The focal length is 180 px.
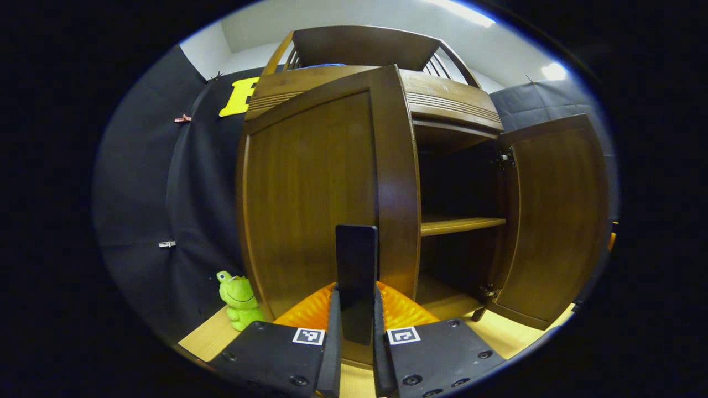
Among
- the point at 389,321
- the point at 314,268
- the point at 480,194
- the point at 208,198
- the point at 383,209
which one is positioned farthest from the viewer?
the point at 208,198

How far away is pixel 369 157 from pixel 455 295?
21.85 inches

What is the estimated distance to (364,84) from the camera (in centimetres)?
15.0

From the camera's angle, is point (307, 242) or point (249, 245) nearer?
point (307, 242)

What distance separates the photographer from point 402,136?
0.138m

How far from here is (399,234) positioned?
0.469ft

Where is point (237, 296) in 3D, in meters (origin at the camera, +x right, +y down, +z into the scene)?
(-0.315, 0.293, 0.338)

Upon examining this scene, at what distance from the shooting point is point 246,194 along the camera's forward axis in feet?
0.852

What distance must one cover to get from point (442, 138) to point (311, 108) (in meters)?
0.343

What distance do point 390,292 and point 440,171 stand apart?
0.619 meters

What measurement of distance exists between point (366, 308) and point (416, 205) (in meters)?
0.097

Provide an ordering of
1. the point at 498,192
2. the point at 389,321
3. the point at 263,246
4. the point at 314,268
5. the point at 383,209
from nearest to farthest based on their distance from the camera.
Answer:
the point at 389,321, the point at 383,209, the point at 314,268, the point at 263,246, the point at 498,192

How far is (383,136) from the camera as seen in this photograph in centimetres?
14.6

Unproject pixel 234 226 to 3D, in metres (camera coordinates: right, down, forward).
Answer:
(-0.537, 0.127, 0.672)

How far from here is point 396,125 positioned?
13.9 cm

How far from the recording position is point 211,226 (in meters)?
0.631

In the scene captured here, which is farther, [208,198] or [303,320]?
[208,198]

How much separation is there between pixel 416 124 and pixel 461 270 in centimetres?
51.1

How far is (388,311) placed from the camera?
0.270 feet

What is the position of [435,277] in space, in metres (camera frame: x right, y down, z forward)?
(0.327, 0.339, 0.587)

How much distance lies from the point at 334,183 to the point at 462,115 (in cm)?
32.9

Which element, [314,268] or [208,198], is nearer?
[314,268]

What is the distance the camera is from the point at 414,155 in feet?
0.441
